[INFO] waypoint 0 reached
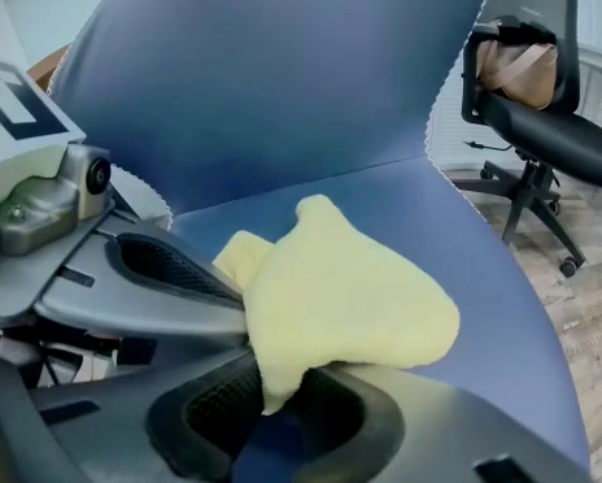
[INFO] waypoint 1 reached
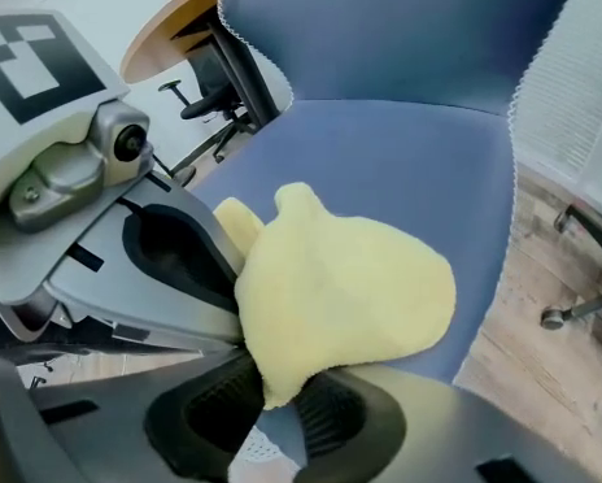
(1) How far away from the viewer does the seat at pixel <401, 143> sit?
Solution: 18.6 cm, roughly.
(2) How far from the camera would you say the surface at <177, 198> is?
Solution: 9.4 cm or so.
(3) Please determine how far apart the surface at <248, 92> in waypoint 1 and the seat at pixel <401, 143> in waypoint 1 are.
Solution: Approximately 57.2 cm.
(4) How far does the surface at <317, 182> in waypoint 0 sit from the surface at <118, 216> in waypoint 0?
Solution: They're about 19.5 cm apart.
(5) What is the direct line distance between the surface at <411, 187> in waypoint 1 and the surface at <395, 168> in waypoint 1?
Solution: Close to 2.9 cm.
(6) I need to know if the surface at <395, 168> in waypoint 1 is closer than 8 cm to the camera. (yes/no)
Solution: No.
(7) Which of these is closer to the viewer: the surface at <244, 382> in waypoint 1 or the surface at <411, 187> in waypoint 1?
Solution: The surface at <244, 382> in waypoint 1 is closer.
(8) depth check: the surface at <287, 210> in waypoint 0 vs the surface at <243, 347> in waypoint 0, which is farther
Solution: I'd go with the surface at <287, 210> in waypoint 0.
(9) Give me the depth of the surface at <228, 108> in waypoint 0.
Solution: 16.7 cm or so.
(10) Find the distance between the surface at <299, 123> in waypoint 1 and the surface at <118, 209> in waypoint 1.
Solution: ~28.5 cm
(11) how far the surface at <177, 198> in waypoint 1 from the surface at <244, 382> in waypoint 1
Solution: roughly 10.1 cm
